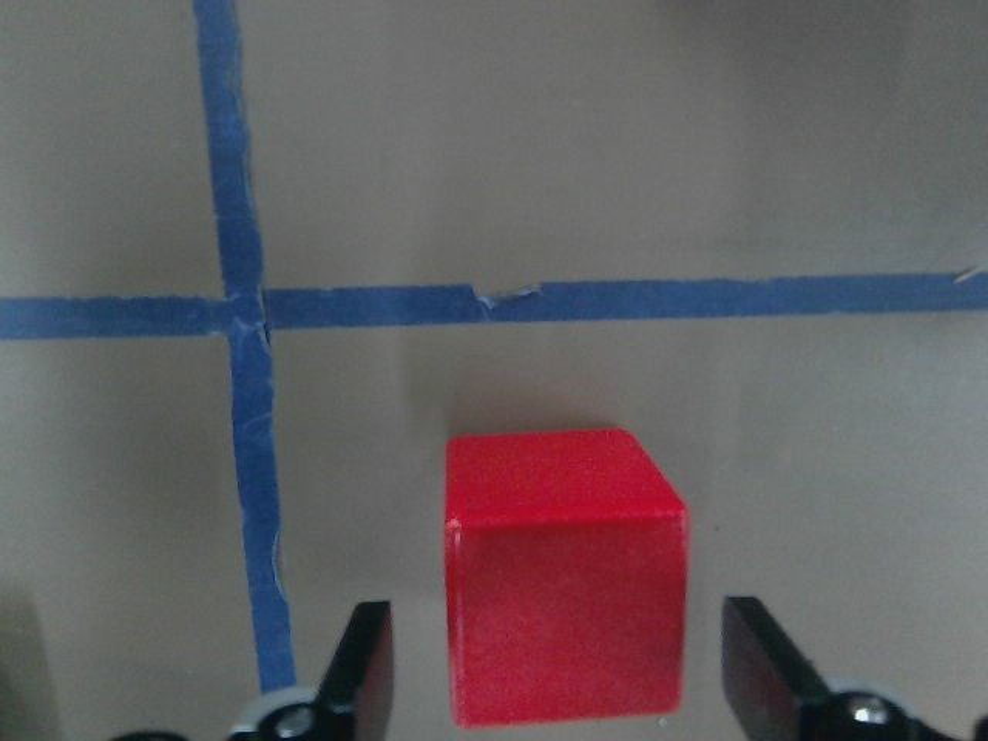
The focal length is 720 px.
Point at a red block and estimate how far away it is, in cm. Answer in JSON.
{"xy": [567, 528], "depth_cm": 14.1}
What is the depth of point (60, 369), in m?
0.17
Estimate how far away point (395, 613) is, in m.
0.20
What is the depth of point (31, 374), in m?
0.17
